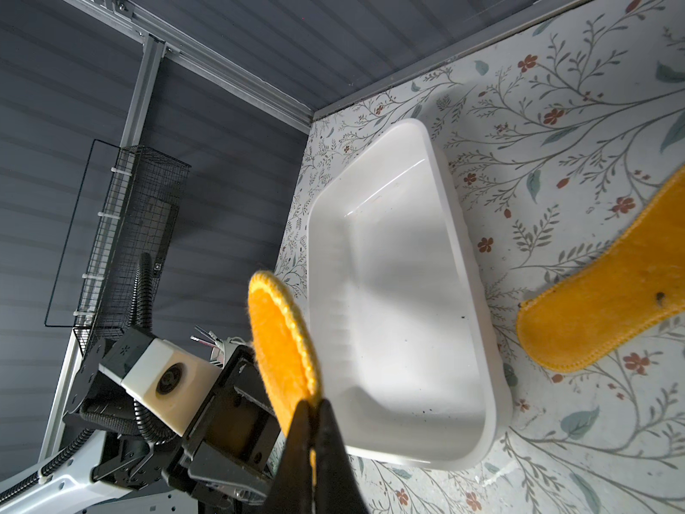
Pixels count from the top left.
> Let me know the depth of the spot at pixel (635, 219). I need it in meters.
0.249 m.
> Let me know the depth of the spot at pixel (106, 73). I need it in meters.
0.505 m.
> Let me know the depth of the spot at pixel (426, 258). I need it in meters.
0.381 m.
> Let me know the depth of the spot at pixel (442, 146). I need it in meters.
0.400 m.
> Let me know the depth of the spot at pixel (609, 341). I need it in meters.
0.239 m.
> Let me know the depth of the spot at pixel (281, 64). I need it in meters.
0.585 m.
